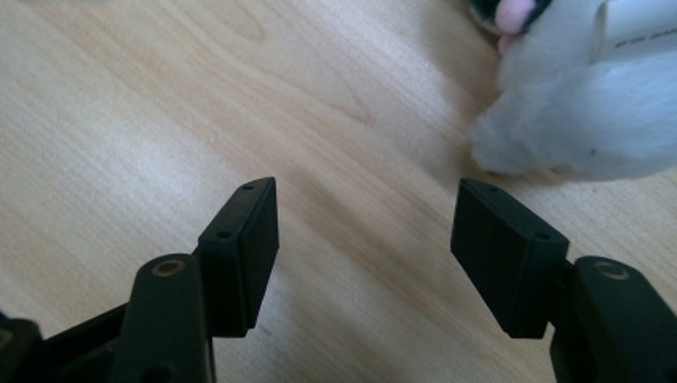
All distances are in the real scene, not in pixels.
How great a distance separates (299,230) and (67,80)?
10.1 cm

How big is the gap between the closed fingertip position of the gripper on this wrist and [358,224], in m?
0.009

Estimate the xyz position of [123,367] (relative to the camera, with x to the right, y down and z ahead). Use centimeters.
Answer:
(-2.8, 2.3, 4.5)

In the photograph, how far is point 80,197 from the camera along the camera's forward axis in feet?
0.404

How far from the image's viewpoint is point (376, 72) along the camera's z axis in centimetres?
12.2

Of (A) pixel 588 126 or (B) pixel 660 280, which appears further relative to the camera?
(B) pixel 660 280

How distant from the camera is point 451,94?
121 millimetres

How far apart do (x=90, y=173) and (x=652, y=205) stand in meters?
0.196

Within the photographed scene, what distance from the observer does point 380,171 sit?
120mm

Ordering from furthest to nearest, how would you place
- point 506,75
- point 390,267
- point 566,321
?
point 390,267 → point 506,75 → point 566,321

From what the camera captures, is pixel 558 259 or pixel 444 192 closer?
pixel 558 259

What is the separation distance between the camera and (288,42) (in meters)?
0.123

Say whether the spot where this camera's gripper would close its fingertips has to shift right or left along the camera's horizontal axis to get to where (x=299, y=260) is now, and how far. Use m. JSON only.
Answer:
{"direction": "left", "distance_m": 0.022}

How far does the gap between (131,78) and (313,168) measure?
0.074 m

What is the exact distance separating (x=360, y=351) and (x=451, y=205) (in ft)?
0.193

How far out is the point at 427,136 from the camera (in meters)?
0.120

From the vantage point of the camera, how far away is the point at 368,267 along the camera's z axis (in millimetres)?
119

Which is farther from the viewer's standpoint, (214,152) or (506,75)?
(214,152)

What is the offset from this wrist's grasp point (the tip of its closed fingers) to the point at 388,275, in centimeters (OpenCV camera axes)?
(0.9, 2.2, 0.6)

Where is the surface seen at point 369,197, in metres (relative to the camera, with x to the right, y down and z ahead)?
(0.011, 0.002, 0.120)

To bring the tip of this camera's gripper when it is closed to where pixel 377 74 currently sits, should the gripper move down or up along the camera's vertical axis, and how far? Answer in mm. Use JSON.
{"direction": "up", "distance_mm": 48}

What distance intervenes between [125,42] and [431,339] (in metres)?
0.152

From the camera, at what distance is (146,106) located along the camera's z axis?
12.4cm

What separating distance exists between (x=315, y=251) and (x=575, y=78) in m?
0.087

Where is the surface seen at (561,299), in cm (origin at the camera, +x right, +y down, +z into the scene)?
(4.4, 2.1, 6.8)

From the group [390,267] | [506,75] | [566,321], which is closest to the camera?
[566,321]

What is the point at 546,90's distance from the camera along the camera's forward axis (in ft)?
0.265
